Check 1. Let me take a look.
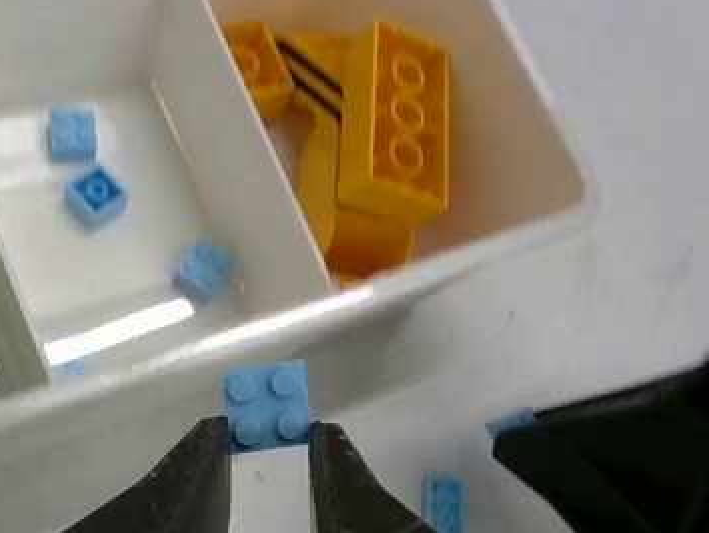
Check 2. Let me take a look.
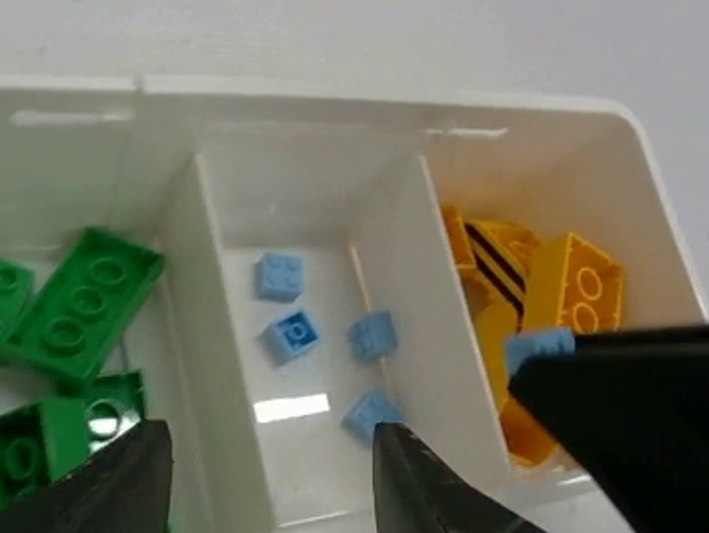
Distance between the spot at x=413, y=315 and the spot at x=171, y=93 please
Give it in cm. around 13 cm
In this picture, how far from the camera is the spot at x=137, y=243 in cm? around 31 cm
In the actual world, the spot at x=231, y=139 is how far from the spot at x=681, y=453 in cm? around 17 cm
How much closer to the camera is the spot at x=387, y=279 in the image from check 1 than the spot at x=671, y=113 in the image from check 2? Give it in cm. 29 cm
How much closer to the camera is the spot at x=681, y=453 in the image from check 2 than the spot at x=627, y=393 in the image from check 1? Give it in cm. 9 cm
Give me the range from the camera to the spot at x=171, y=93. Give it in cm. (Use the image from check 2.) around 23 cm
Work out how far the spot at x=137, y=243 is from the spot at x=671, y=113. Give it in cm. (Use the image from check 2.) around 35 cm
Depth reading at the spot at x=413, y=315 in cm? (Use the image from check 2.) around 31 cm
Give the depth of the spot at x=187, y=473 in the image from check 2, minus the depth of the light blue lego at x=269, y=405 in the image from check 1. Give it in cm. 13 cm
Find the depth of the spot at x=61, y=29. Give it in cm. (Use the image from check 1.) around 27 cm
